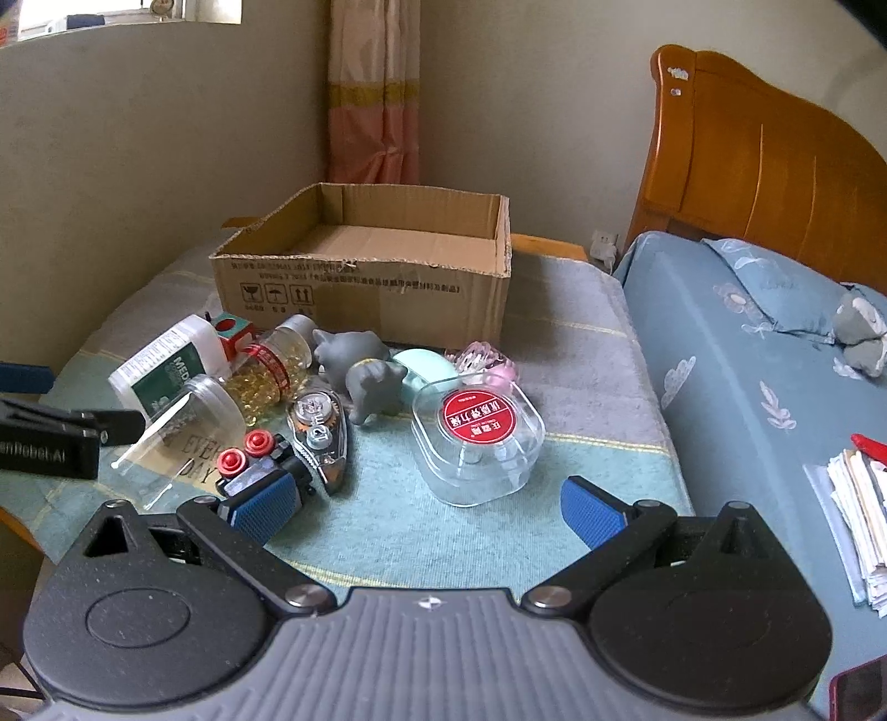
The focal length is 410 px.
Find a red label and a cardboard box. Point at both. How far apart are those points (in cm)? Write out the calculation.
Red label: pixel (475, 416), depth ~ 24.3 cm
Cardboard box: pixel (411, 264), depth ~ 29.2 cm
Offset in the image plane ~ 11.3 cm
Depth offset = 29.2 - 24.3 = 4.9 cm
Distance = sqrt(offset in the image plane**2 + depth offset**2) = sqrt(11.3**2 + 4.9**2) = 12.3 cm
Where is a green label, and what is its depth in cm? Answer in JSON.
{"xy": [164, 381], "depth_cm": 23.2}
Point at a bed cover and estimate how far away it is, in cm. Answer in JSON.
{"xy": [755, 404], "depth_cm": 49.2}
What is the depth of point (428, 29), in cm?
90.6
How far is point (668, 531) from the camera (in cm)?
7.7
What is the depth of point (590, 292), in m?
0.453
